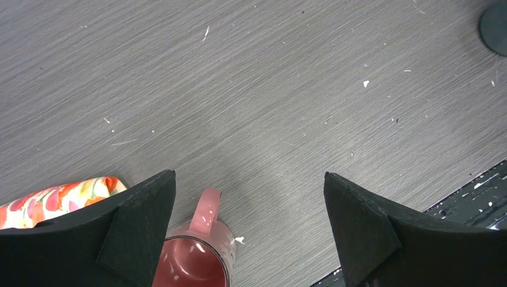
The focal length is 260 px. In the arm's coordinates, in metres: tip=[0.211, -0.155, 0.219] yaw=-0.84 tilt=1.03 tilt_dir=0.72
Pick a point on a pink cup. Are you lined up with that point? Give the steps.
Pink cup: pixel (198, 256)
Spot straight below the gripper: (249, 182)
Error right in the image: about -0.065 m
Error up in the image: about -0.095 m
Image right, in the arm's axes = (cos(yaw), sin(yaw)) = (cos(-0.84), sin(-0.84)) = (0.667, -0.745)
Image up, in the arm's axes = (-sin(yaw), cos(yaw)) = (0.745, 0.667)
Move = error right * image right + error up * image up = -0.065 * (0.667, -0.745) + (-0.095) * (0.745, 0.667) = (-0.114, -0.015) m
Target = tip + move = (0.211, -0.155) + (-0.114, -0.015) = (0.097, -0.170) m
Distance to move = sqrt((-0.114)^2 + (-0.015)^2) = 0.115 m
Lined up (within 0.02 m)? 0.115 >= 0.02, so no
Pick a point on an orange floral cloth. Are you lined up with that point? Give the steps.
Orange floral cloth: pixel (57, 200)
Spot straight below the gripper: (249, 182)
Error right in the image: about -0.225 m
Error up in the image: about -0.022 m
Image right, in the arm's axes = (cos(yaw), sin(yaw)) = (cos(-0.84), sin(-0.84)) = (0.667, -0.745)
Image up, in the arm's axes = (-sin(yaw), cos(yaw)) = (0.745, 0.667)
Move = error right * image right + error up * image up = -0.225 * (0.667, -0.745) + (-0.022) * (0.745, 0.667) = (-0.166, 0.153) m
Target = tip + move = (0.211, -0.155) + (-0.166, 0.153) = (0.045, -0.002) m
Distance to move = sqrt((-0.166)^2 + 0.153^2) = 0.226 m
Lined up (within 0.02 m)? 0.226 >= 0.02, so no
